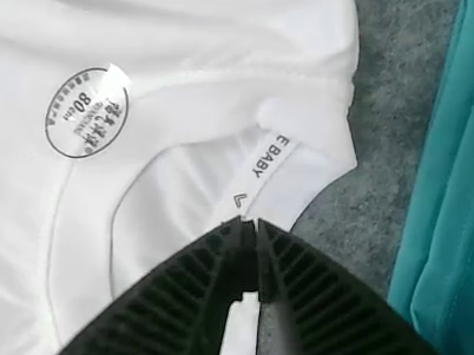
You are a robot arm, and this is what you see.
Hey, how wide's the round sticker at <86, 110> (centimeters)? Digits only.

2.2

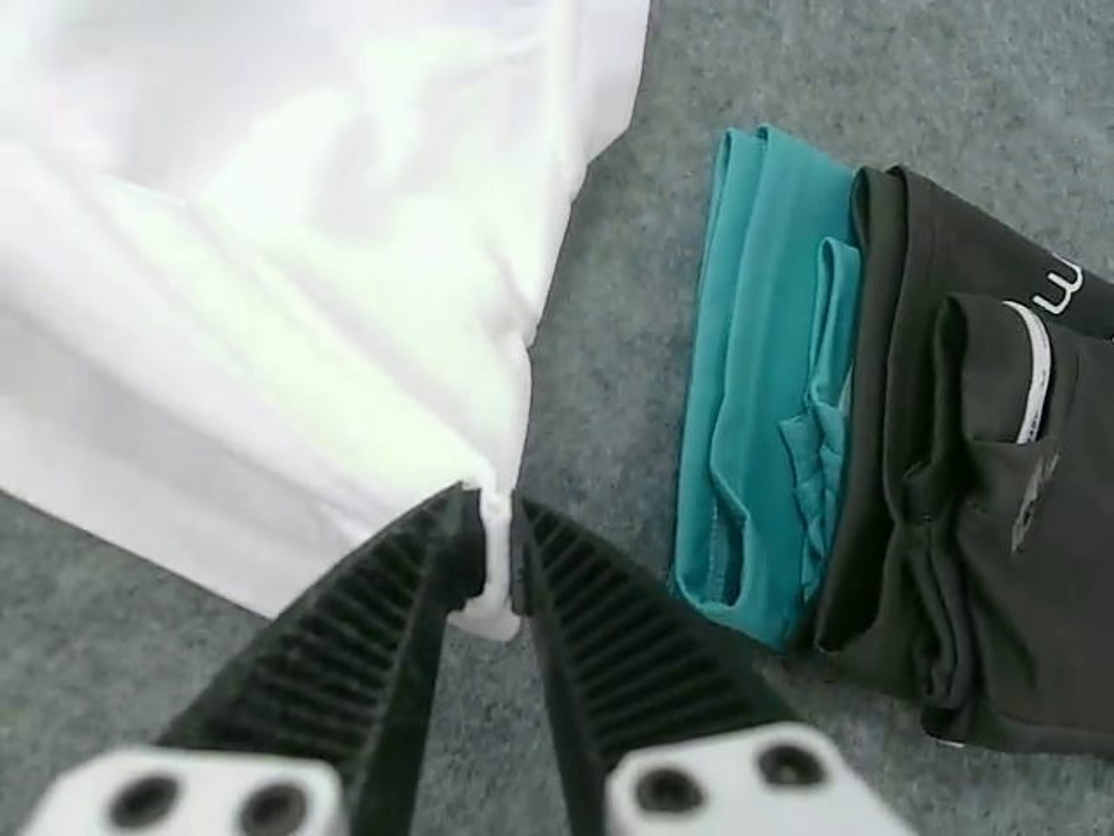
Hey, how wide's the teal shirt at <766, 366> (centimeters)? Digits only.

4.5

